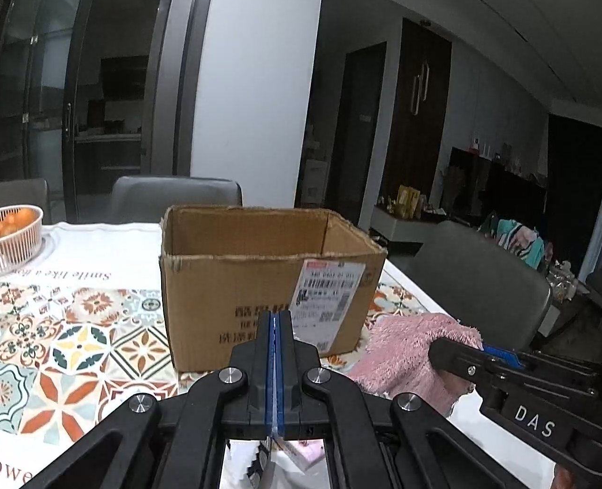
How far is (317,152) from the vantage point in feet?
12.417

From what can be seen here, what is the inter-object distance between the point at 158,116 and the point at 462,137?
115.75 inches

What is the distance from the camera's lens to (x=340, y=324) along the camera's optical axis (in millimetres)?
329

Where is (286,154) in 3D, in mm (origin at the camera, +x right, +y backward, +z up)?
(-72, -1504, 482)

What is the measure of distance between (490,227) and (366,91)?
2.240m

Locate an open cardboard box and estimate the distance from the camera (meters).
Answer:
(230, 297), 0.259 meters

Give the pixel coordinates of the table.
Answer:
[128,245]

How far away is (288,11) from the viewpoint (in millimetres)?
1162

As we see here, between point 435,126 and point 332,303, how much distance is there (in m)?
2.872

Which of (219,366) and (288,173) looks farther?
(288,173)

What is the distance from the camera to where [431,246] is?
2.120 feet

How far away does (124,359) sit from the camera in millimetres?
277

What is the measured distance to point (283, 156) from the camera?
1.503m

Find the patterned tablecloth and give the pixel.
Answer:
(18, 349)

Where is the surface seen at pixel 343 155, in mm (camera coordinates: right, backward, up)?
(529, -3417, 1091)

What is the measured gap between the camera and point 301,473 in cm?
20.1

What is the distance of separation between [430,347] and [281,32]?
5.157 feet

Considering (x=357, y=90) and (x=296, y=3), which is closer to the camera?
(x=296, y=3)

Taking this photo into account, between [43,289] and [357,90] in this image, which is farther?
[357,90]

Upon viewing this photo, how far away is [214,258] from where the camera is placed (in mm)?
237
